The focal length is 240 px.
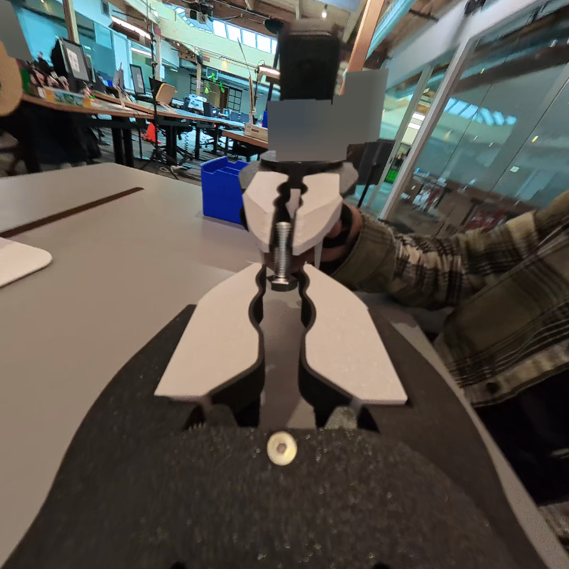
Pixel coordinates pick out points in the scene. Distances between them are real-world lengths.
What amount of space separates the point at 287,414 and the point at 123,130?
3.655 metres

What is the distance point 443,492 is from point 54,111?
2750 millimetres

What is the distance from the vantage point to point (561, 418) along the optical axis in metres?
0.245

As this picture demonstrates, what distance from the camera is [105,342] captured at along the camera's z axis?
8.64 inches

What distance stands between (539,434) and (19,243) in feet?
2.107

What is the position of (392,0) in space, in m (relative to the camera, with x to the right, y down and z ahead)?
(1.577, -4.157, 3.494)

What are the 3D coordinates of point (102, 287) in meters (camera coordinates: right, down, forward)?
(-0.210, 0.004, 0.276)

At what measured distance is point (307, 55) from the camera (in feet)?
0.553

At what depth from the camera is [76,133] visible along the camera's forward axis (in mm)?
2335

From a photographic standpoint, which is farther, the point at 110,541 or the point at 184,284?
the point at 184,284

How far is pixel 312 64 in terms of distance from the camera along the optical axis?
6.79 inches

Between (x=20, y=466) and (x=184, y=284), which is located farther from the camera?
(x=184, y=284)

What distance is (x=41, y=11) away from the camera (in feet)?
15.212

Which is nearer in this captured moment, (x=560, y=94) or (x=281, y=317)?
(x=281, y=317)

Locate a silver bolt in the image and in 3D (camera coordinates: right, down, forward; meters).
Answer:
(282,252), at (-0.001, -0.018, 0.133)

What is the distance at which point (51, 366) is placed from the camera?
0.191 m

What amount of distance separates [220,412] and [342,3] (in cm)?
492.1

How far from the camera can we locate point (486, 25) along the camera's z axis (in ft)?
8.821

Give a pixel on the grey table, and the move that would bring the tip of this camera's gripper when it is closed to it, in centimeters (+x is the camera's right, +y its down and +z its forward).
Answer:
(123, 277), offset (-20.2, 0.1, 15.6)

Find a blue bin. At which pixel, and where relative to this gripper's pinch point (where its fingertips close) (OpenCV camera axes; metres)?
(218, 191), offset (-0.135, -0.183, 0.349)
